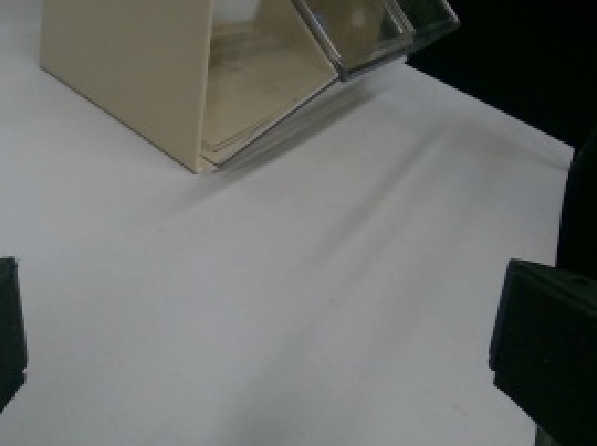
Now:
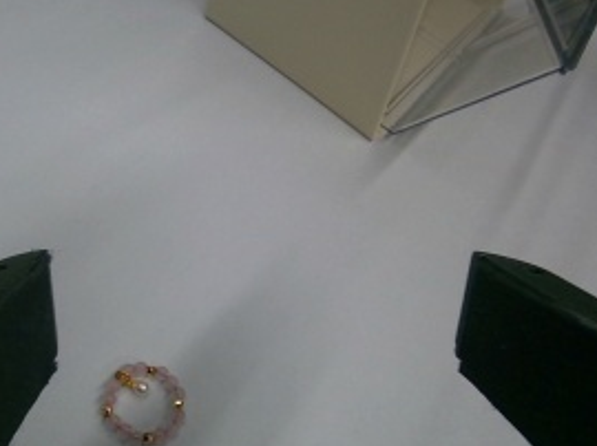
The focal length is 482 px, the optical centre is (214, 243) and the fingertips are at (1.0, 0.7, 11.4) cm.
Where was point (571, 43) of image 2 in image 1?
[352, 59]
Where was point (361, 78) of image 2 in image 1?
[175, 109]
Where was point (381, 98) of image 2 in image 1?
[195, 127]
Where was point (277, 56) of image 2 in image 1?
[103, 97]
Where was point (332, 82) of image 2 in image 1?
[152, 117]
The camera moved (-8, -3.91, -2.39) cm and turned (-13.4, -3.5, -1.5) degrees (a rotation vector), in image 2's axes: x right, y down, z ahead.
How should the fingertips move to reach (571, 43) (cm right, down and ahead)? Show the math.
Same point in image 1: (352, 59)
Lens distortion: small
Corrected for the turn = (352, 59) rotated by (13.4, 3.5, 1.5) degrees = (412, -87)
Disparity in x = 412 - 571 = -159 px
Pixels from centre = 412 - 214 = 198 px
Depth = (focal length * move right - pixels from centre * move ahead) / disparity = (482 * (-8) - 198 * (-2.39)) / (-159) = (-3856 - (-473.22)) / (-159) = -3382.78 / (-159) = 21.3 cm
Right of the camera ≈ 16.0 cm
Down from the camera ≈ -9.0 cm
From the fingertips = (right, down, depth) - fingertips = (16.0, -9.0, 21.3) - (1.0, 0.7, 11.4) = (15.0, -9.7, 9.9) cm
Between the fingers? no
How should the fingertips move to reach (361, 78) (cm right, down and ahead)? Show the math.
Same point in image 1: (175, 109)
Lens distortion: small
Corrected for the turn = (175, 109) rotated by (13.4, 3.5, 1.5) degrees = (208, -24)
Disparity in x = 208 - 361 = -153 px
Pixels from centre = 208 - 214 = -6 px
Depth = (focal length * move right - pixels from centre * move ahead) / disparity = (482 * (-8) - (-6) * (-2.39)) / (-153) = (-3856 - 14.34) / (-153) = -3870.34 / (-153) = 25.3 cm
Right of the camera = (x - centre x) * depth / focal length = (361 - 214) * 25.3 / 482 = 7.7 cm
Down from the camera = (y - centre y) * depth / focal length = (78 - 243) * 25.3 / 482 = -8.7 cm
From the fingertips = (right, down, depth) - fingertips = (7.7, -8.7, 25.3) - (1.0, 0.7, 11.4) = (6.7, -9.4, 13.9) cm
Between the fingers? no
